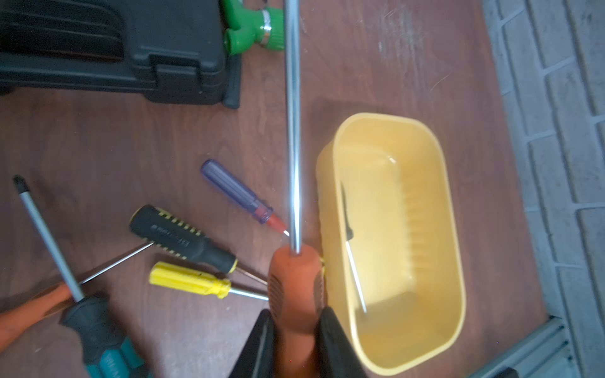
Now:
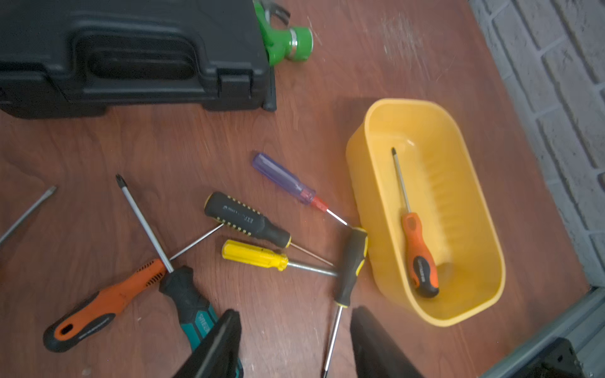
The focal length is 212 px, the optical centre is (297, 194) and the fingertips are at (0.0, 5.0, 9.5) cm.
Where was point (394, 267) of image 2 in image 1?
[344, 303]
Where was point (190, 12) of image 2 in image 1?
out of view
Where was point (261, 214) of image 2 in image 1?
[201, 236]
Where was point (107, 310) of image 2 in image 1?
out of view
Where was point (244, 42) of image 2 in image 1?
[192, 23]
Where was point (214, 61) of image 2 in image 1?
[146, 45]
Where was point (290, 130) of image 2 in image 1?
[254, 133]
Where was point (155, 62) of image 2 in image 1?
[74, 33]
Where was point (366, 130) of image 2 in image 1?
[335, 148]
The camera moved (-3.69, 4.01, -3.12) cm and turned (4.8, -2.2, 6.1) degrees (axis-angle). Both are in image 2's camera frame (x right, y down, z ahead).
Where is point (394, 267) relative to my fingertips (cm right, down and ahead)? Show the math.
Same point in image 1: (344, 303)
Lens distortion: small
Without the rotation = (344, 303) rotated by (-4.8, 2.2, -6.1) degrees = (368, 321)
Parallax in y = 321 − 267 = 54 px
Pixels from centre = 321 − 194 = 127 px
Depth = (focal length × move down − pixels from centre × move ahead) ÷ parallax = (212 × 4.01 − 127 × (-3.12)) ÷ 54 = (850.12 − (-396.24)) ÷ 54 = 1246.36 ÷ 54 = 23.1 cm
Right of the camera ≈ 10.6 cm
Down from the camera ≈ 7.4 cm
Offset = (right, down, depth) − fingertips = (10.6, 7.4, 23.1) − (0.0, 5.0, 9.5) = (10.6, 2.4, 13.6) cm
Between the fingers? no
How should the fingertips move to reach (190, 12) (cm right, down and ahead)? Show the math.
Same point in image 1: out of view, so can't triangulate
Depth ≈ 20.2 cm
Right of the camera ≈ -10.2 cm
Down from the camera ≈ -16.3 cm
Offset = (right, down, depth) − fingertips = (-10.2, -16.3, 20.2) − (0.0, 5.0, 9.5) = (-10.2, -21.3, 10.7) cm
Between the fingers? no
